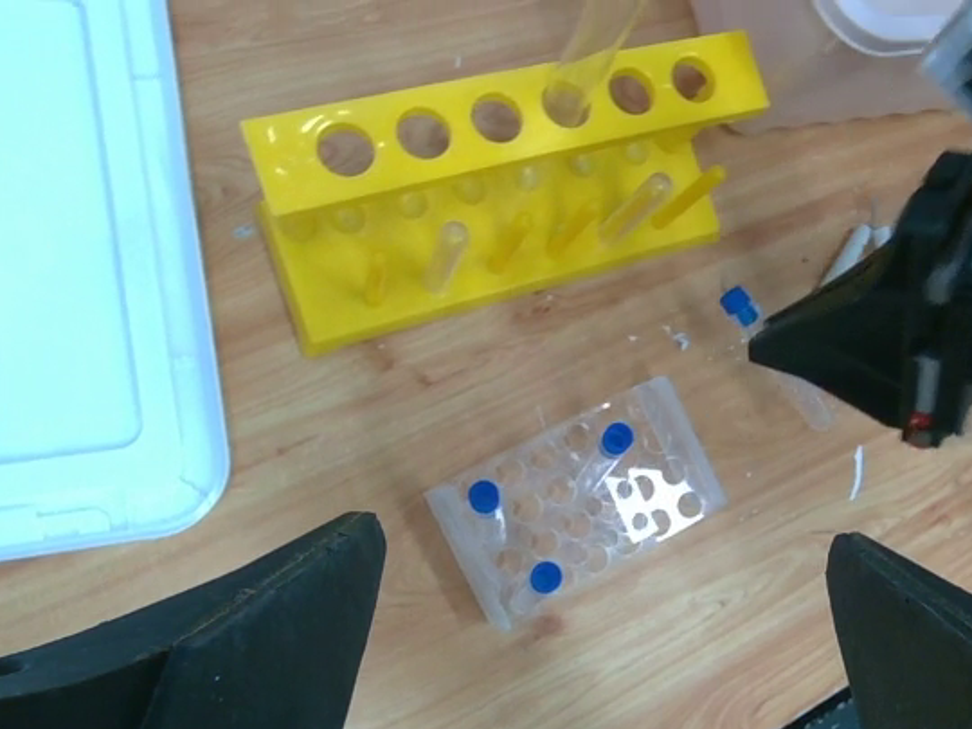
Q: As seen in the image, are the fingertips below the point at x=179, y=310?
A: Yes.
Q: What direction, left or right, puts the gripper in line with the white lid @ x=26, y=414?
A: Left.
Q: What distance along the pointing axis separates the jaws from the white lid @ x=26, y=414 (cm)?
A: Approx. 13.8 cm.
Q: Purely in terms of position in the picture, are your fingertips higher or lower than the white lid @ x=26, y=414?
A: Lower.
